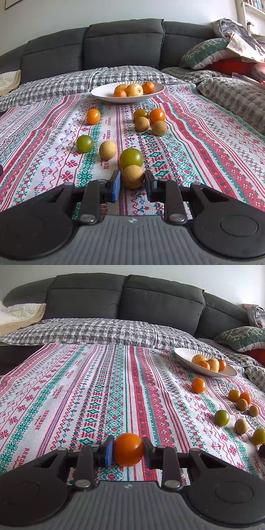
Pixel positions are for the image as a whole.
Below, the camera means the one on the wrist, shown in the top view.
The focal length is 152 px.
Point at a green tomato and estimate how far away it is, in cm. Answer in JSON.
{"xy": [131, 158], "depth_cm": 17.5}
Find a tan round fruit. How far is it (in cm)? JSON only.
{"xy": [132, 176], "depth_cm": 13.9}
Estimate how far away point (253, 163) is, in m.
0.166
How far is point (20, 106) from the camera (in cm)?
52.8
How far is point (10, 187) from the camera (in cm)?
15.0
